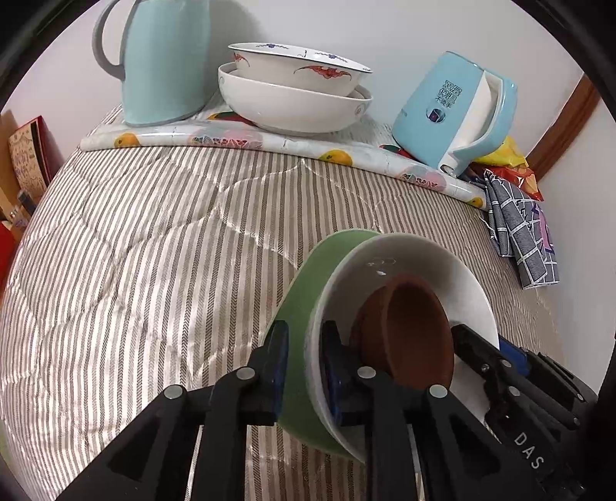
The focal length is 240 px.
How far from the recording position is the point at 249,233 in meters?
0.185

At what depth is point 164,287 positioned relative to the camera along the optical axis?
5.78 inches

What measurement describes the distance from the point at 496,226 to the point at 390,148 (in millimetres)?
211

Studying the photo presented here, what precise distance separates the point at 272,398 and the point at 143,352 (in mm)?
111

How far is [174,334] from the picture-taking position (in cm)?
13.5

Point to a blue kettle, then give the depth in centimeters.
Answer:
(458, 112), 21.9 centimeters

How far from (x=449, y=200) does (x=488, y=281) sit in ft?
0.433

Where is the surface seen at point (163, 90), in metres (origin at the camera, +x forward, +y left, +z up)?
(0.184, 0.167, 0.211)

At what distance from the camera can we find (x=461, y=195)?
0.282 meters

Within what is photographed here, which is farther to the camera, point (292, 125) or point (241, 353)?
point (292, 125)

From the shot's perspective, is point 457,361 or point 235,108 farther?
point 235,108

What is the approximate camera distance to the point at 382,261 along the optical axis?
0.414 ft

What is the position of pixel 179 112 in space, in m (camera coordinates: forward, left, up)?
(0.223, 0.159, 0.198)

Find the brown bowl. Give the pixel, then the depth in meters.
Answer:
(412,327), 0.122 meters

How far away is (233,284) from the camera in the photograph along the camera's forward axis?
0.162 meters

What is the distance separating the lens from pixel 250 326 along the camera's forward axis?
15.1 centimetres

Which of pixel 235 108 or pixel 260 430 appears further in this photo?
pixel 235 108

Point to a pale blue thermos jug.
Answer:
[166,58]

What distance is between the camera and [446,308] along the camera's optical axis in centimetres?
13.5

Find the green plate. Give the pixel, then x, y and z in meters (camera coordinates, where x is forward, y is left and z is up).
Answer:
(305,278), at (0.136, -0.001, -0.006)
